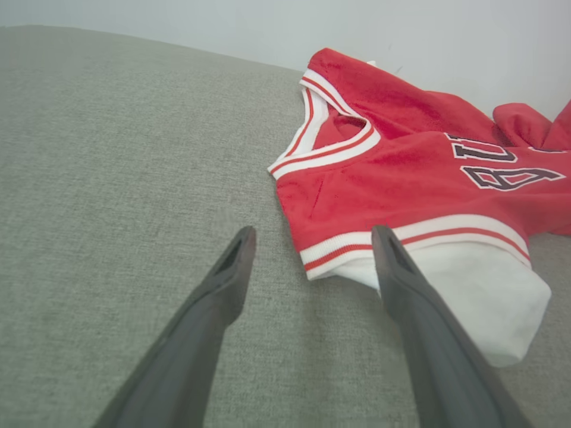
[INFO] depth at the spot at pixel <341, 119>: 25.5cm
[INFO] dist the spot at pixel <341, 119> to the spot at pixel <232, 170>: 11.6cm
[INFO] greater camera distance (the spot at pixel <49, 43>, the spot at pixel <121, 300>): The spot at pixel <49, 43>
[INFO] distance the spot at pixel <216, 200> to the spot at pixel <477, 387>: 15.8cm
